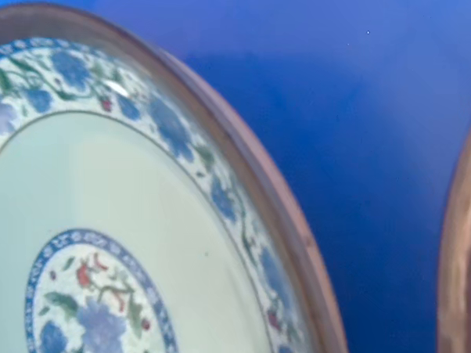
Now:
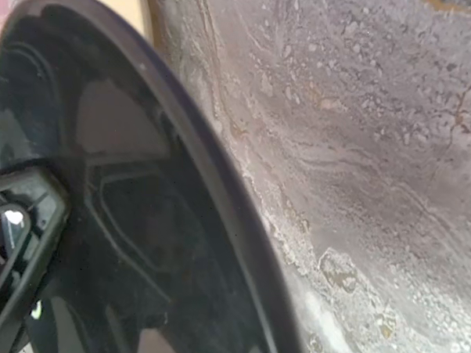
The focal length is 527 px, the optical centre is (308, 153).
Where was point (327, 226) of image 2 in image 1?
out of view
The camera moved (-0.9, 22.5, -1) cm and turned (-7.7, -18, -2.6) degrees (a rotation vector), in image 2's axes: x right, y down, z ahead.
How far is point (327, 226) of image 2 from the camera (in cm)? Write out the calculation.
In image 1: out of view, so can't triangulate
Estimated depth ≈ 22.4 cm
